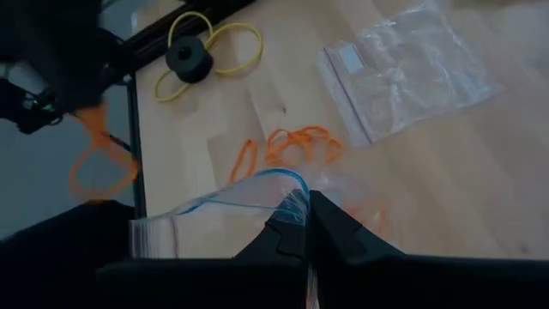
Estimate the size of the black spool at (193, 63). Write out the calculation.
True size ~ 7.6 cm
Edge pixels: (173, 42), (206, 76)
Apparent size = sqrt((206 - 173)**2 + (76 - 42)**2) = 47 px
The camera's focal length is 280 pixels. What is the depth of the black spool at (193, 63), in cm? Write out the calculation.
Depth = focal length * true size / apparent size = 280 * 7.6 / 47 = 45.3 cm
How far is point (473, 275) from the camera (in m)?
0.03
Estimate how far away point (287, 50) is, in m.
0.42
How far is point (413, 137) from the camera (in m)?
0.31
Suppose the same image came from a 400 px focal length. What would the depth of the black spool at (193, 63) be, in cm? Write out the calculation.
Depth = focal length * true size / apparent size = 400 * 7.6 / 47 = 64.7 cm
